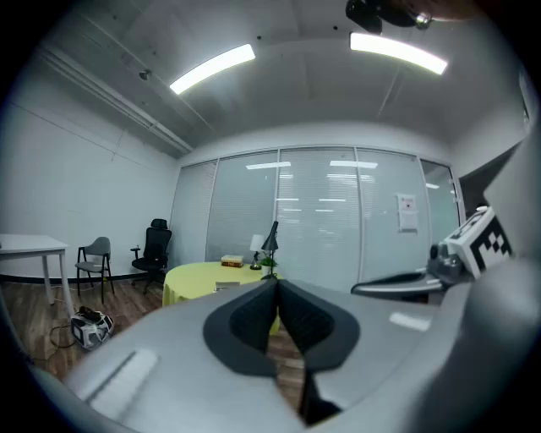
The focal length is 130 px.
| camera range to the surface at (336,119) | 1.67 meters |
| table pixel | (203,276) |
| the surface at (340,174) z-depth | 1.53 meters |
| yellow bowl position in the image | yellow bowl not found |
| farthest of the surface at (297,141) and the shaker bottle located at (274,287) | not in view |
